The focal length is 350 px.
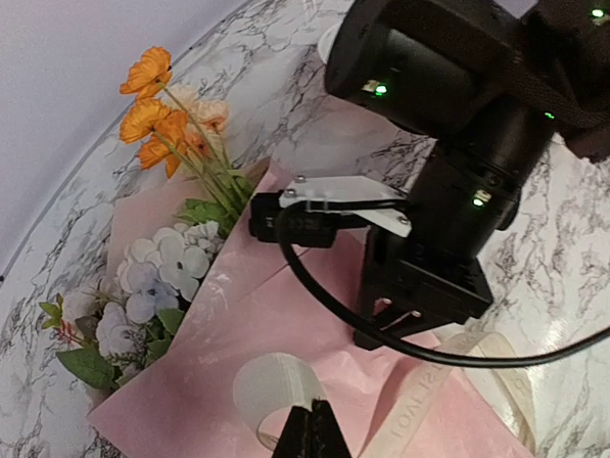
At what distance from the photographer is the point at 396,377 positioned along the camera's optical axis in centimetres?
23.3

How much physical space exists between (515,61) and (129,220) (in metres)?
0.37

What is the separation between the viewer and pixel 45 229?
0.37 metres

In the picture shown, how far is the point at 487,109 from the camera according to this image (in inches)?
5.59

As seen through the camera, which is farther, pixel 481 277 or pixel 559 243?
pixel 559 243

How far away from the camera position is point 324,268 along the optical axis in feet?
0.91

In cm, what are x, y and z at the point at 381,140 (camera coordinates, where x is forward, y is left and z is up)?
(33.6, -7.7, 9.0)

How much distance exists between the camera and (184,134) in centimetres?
30.2

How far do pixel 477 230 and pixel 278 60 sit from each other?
351mm

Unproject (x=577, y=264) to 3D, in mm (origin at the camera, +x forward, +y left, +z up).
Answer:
(251, -255, -32)

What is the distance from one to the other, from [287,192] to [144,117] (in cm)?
17.9

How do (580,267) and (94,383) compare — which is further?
(580,267)

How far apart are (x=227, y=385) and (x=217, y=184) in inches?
7.08

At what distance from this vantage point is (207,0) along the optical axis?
17.90 inches

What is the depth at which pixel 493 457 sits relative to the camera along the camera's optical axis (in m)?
0.19

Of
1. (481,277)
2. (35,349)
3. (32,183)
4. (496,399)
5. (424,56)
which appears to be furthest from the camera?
(32,183)

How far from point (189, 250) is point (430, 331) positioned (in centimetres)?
19.4

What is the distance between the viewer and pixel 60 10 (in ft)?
0.94

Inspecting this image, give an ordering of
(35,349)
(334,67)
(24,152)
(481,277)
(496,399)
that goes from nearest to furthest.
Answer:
(334,67) → (481,277) → (496,399) → (35,349) → (24,152)

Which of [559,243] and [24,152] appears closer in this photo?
[559,243]

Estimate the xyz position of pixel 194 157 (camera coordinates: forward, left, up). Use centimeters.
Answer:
(31.8, 10.7, 6.9)

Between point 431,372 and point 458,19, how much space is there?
0.711 ft

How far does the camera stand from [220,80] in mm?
415
